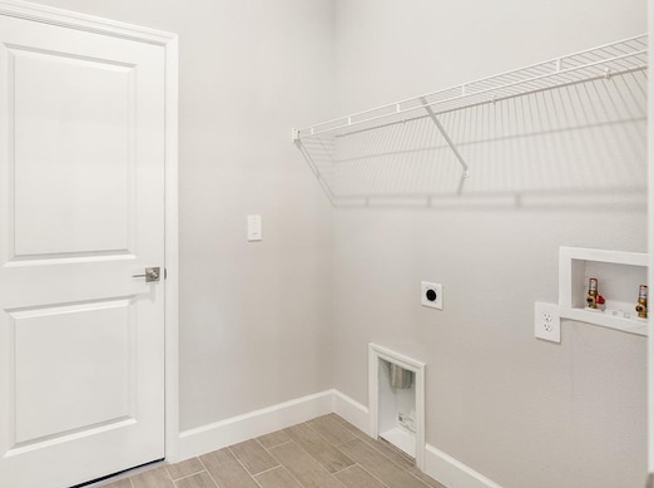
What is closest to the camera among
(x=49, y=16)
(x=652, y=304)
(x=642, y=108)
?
(x=652, y=304)

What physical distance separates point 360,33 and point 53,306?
2.14 m

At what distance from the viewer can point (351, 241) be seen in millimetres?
2561

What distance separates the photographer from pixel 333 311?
2728mm

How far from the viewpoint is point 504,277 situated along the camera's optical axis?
1763 mm

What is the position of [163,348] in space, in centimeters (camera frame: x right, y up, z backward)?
(-82, -52, -211)

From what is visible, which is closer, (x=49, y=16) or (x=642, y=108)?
(x=642, y=108)

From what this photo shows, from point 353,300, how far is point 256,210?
0.80 metres

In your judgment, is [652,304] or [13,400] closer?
[652,304]

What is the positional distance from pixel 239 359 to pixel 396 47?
1881 millimetres

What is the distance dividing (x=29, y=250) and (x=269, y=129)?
4.35 ft

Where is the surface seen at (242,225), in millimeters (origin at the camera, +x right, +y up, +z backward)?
(-470, 106, -2324)

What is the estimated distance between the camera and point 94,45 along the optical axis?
1836 millimetres

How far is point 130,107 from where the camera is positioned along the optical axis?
1.95 metres

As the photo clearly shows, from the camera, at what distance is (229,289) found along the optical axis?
2301mm

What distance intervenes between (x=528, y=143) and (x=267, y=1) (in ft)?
5.39

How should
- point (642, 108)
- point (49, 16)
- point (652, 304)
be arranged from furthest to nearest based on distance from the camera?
1. point (49, 16)
2. point (642, 108)
3. point (652, 304)

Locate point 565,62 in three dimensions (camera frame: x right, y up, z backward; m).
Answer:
(0.85, 0.65, -1.53)

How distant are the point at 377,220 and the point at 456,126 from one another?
2.21ft

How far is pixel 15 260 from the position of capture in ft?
5.73

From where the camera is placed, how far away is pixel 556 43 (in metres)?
1.54

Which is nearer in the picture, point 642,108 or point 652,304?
point 652,304

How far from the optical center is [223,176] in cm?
224
